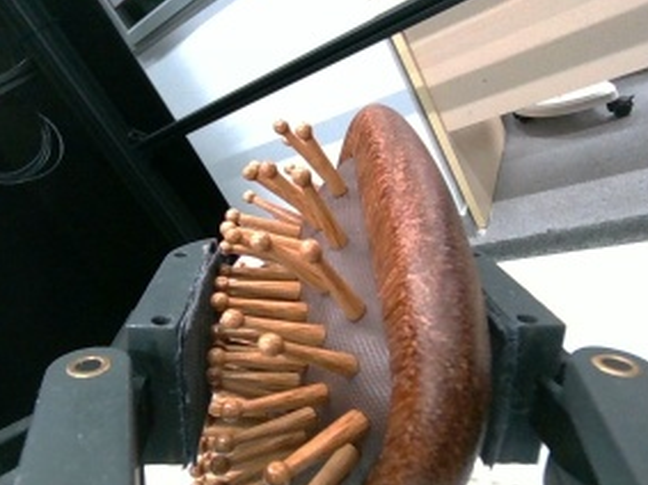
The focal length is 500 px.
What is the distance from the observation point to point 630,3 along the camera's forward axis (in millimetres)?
1075

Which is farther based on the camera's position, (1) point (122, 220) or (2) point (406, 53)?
(1) point (122, 220)

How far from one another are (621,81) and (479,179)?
61.6 cm

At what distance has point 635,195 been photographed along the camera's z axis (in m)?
1.31

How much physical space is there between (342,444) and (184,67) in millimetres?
1536

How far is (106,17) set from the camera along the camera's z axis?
123.2 centimetres

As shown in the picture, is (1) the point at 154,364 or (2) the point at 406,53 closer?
(1) the point at 154,364

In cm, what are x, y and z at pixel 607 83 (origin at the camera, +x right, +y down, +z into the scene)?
(87.2, -49.2, 161.7)

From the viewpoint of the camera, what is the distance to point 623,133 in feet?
5.05

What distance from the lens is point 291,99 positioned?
1.41 m

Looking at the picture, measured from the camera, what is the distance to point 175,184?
4.713 ft

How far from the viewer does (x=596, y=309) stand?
12.26 inches

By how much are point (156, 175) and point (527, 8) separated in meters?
1.02

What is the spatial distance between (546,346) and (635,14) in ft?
4.16

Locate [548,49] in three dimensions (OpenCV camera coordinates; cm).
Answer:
(50.3, -43.7, 117.3)

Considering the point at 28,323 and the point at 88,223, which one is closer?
the point at 28,323

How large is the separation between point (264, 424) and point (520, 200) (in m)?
1.56

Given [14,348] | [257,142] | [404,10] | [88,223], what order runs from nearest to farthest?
[404,10], [14,348], [88,223], [257,142]

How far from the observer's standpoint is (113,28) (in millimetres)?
1242

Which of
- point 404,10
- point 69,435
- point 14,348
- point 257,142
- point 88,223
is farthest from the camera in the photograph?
point 257,142

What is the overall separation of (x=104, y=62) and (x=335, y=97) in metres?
0.63

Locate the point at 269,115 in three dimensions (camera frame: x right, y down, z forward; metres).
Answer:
(-0.165, -0.375, 1.467)

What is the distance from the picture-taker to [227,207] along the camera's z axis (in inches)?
57.17
